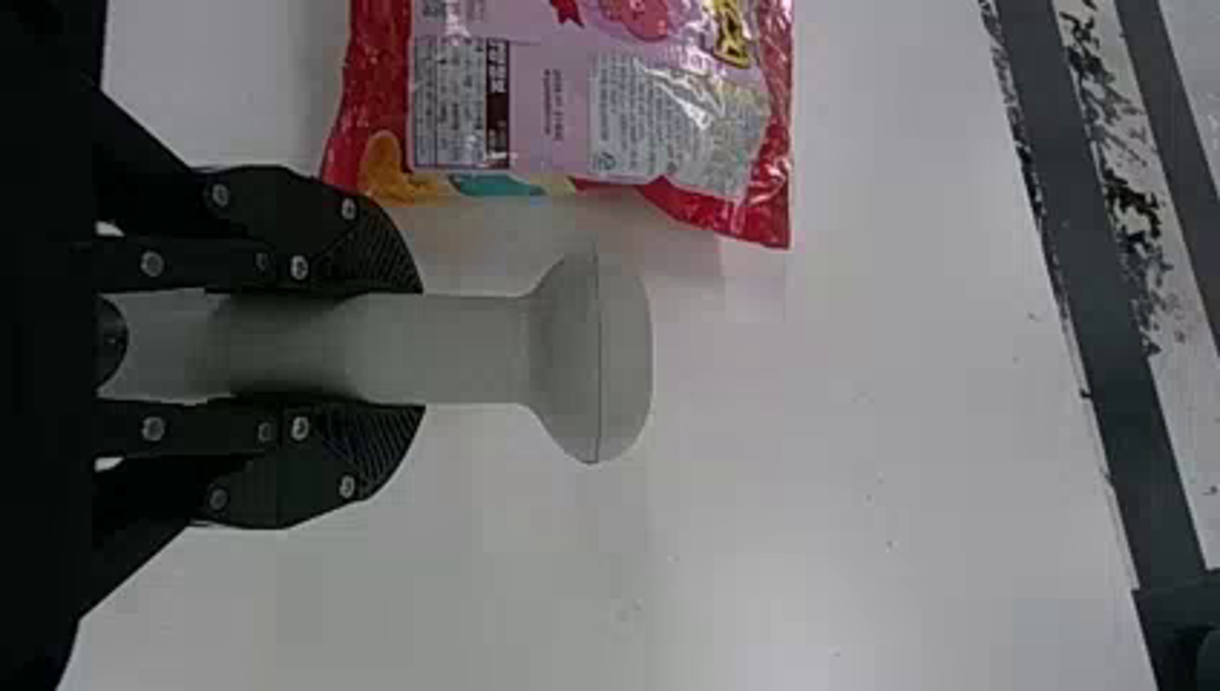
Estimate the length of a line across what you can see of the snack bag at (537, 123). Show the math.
Physical size ≈ 22.0 cm
Opposite edges: (338, 123), (786, 123)
Size in the image = 786 - 338 = 448 px
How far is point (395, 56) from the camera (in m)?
0.27
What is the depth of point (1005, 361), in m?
0.44
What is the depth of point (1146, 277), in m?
1.97
